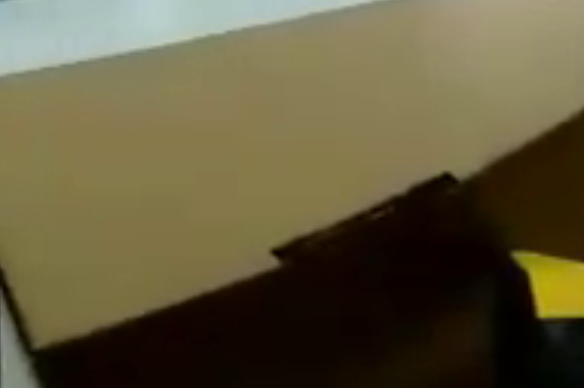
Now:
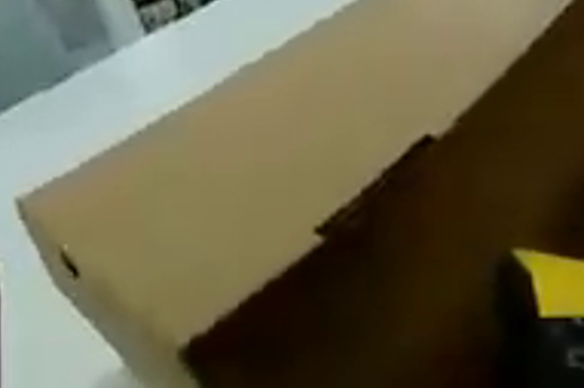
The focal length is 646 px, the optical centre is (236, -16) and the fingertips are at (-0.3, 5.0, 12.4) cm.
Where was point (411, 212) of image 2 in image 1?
[389, 263]
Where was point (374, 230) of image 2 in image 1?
[340, 272]
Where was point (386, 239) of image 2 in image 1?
[352, 284]
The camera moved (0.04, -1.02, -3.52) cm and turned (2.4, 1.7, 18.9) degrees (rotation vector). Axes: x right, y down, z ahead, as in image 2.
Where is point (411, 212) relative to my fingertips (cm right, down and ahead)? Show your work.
Same point in image 1: (389, 263)
Lens distortion: too large to triangulate
Depth by eye ≈ 14.6 cm
Right of the camera ≈ 4.2 cm
Down from the camera ≈ 5.5 cm
From the fingertips = (right, down, depth) − fingertips = (4.2, 5.5, 14.6) − (-0.3, 5.0, 12.4) = (4.5, 0.5, 2.2) cm
Is that point where the fingertips would close? no
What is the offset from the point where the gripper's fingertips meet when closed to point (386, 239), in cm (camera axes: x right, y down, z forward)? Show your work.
Same point in image 1: (352, 284)
Lens distortion: too large to triangulate
Depth by eye ≈ 14.0 cm
Right of the camera ≈ 3.5 cm
Down from the camera ≈ 6.0 cm
From the fingertips = (right, down, depth) − fingertips = (3.5, 6.0, 14.0) − (-0.3, 5.0, 12.4) = (3.8, 1.0, 1.6) cm
Is that point where the fingertips would close? no
